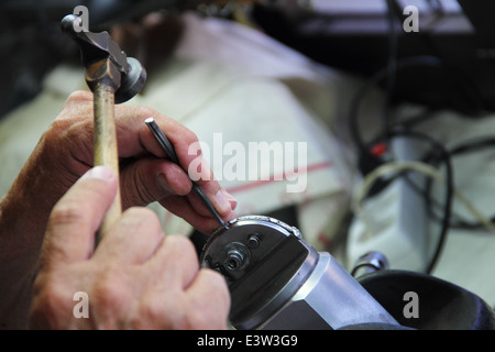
nearer to lens (the wooden hammer handle / the metal punch tool): the wooden hammer handle
relative depth the spot at x=0, y=249 wrt the spot at x=112, y=66: 4.5 inches
the spot at x=402, y=228 camera distance: 27.3 inches
